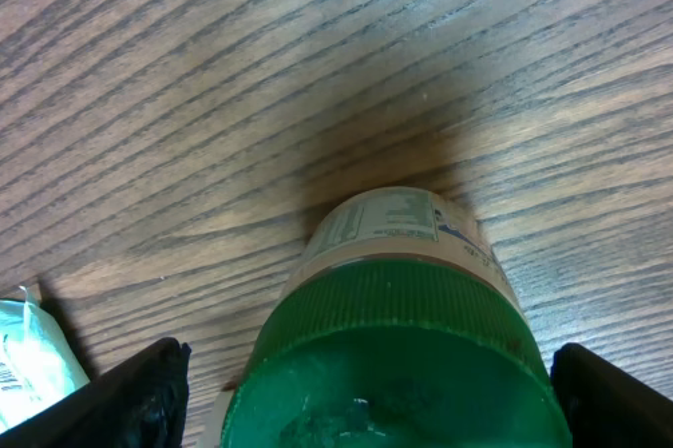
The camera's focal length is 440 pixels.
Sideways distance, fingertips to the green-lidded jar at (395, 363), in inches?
0.1 inches to the right

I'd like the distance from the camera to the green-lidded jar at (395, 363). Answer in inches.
About 2.8 inches

